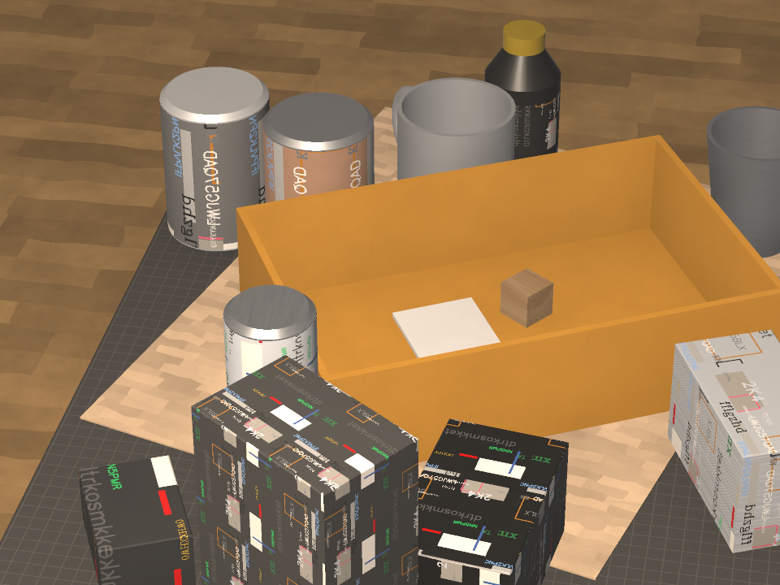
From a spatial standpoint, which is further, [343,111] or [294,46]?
[294,46]

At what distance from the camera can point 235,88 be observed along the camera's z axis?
158.0 centimetres

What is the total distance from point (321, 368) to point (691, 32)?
6.369 ft

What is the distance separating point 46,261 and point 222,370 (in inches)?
50.68

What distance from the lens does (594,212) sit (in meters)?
1.610

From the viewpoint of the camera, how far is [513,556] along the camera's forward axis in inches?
49.14

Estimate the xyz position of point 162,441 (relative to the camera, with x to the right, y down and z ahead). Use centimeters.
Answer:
(-14.0, 9.2, 143.9)

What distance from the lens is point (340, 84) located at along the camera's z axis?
310.0cm

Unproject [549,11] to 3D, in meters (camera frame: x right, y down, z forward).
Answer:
(0.224, -0.393, 3.269)

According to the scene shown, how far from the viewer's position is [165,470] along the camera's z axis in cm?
135.6

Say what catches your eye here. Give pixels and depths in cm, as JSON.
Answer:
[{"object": "can", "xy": [212, 153], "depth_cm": 156.4}]

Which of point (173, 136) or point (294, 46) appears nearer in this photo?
point (173, 136)

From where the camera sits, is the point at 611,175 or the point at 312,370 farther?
the point at 611,175

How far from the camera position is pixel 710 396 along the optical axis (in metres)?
1.357

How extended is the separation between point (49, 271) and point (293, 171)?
124.6 cm

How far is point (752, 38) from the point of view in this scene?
10.506ft

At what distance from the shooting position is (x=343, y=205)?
5.055ft

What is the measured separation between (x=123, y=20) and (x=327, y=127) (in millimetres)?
1764
